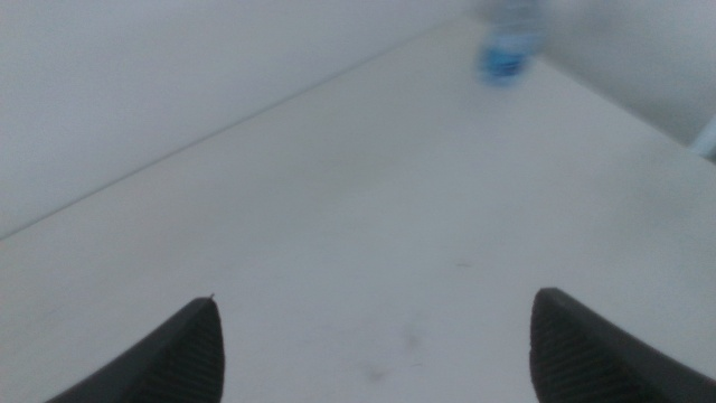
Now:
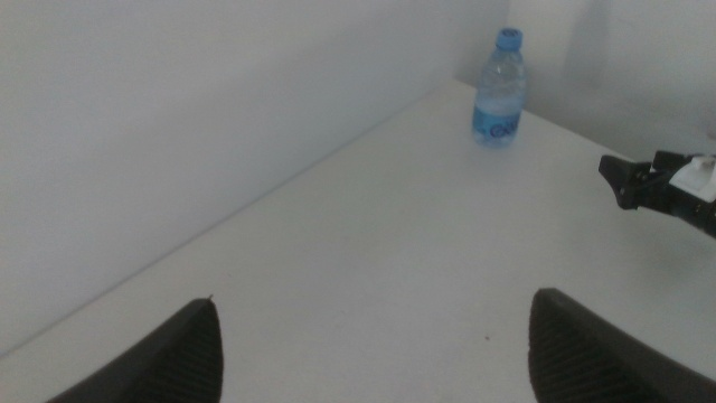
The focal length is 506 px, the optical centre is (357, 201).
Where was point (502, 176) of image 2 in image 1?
[504, 116]
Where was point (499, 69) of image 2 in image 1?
[513, 6]
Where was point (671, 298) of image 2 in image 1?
[654, 246]
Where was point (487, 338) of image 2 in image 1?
[474, 270]
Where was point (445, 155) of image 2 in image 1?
[449, 90]
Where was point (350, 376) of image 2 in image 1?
[339, 295]
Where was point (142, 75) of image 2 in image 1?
out of view
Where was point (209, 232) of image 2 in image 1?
[204, 146]
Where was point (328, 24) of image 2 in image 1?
out of view
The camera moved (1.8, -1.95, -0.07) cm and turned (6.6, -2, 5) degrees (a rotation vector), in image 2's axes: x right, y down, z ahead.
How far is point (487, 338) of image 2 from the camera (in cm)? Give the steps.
In image 1: (474, 270)
Lens distortion: small
With the camera's turn undone = (474, 270) rotated by (-6.6, 2, -5) degrees = (504, 320)
Disparity in y = 320 - 338 = -18 px
Pixels from centre = 320 - 201 = 119 px
Depth = (focal length · move down - pixels from centre · move ahead) / disparity = (506 · (-1.95) - 119 · (-0.07)) / (-18) = (-986.7 - (-8.33)) / (-18) = -978.37 / (-18) = 54.4 cm
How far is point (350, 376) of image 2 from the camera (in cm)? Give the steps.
In image 1: (339, 295)
Lens distortion: small
With the camera's turn undone = (339, 295) rotated by (-6.6, 2, -5) degrees = (367, 357)
Disparity in y = 357 - 376 = -19 px
Pixels from centre = 357 - 201 = 156 px
Depth = (focal length · move down - pixels from centre · move ahead) / disparity = (506 · (-1.95) - 156 · (-0.07)) / (-19) = (-986.7 - (-10.92)) / (-19) = -975.78 / (-19) = 51.4 cm
